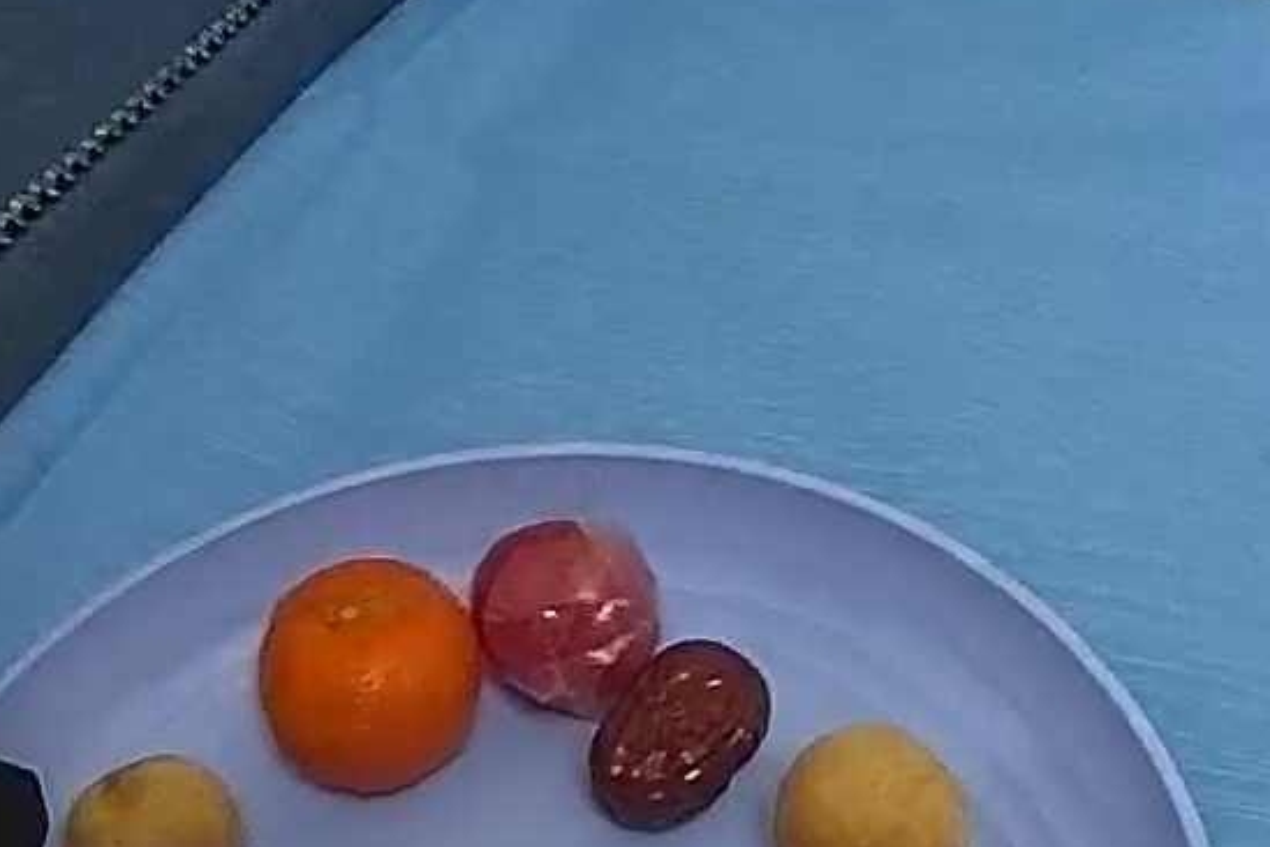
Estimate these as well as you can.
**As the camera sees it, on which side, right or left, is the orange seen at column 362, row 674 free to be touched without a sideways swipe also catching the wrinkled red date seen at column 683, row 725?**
left

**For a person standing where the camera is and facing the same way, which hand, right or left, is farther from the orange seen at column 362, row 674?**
right

